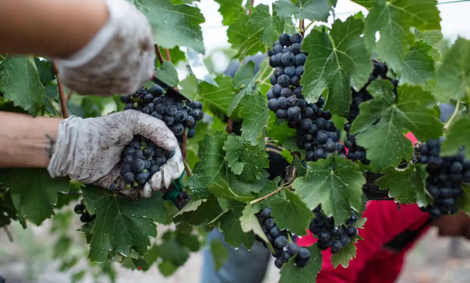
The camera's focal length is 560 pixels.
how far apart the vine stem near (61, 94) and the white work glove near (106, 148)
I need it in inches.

About 5.5 in.

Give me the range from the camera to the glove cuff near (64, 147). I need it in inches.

About 29.2 in.

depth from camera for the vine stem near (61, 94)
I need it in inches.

About 32.8 in.

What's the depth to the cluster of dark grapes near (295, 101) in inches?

About 28.2 in.

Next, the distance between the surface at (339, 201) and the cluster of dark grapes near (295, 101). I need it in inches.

About 5.4 in.

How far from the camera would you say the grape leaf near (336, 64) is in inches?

About 27.4 in.

